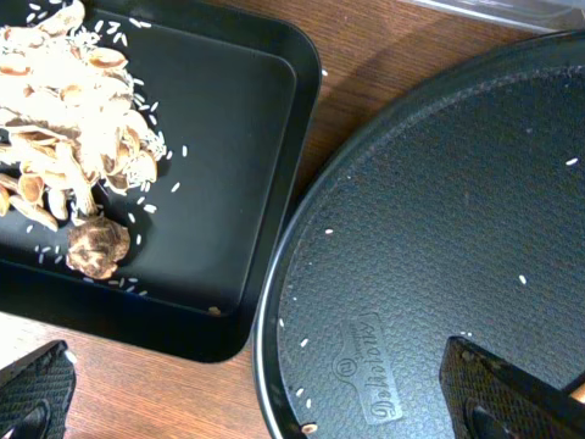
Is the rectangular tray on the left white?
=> No, it's black.
Distance of the shallow black tray at x=237, y=146 from the lens? Round it. Tell me briefly.
=> Around 9 inches.
Depth estimate for the food scraps at x=54, y=111, please. Round it. Tell me briefly.
=> About 9 inches from the camera.
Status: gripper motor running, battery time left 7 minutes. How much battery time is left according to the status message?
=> 7 minutes
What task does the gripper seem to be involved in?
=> Handling or sorting food bits between pans.
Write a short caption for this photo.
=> A gripper reaches over two dark pans on a wooden table, with pale food bits and grains scattered about.
In three-dimensional space, how far apart are pixel x=350, y=242 and the food scraps at x=54, y=111? Round it. Tell me briefly.
=> They're about 8 inches apart.
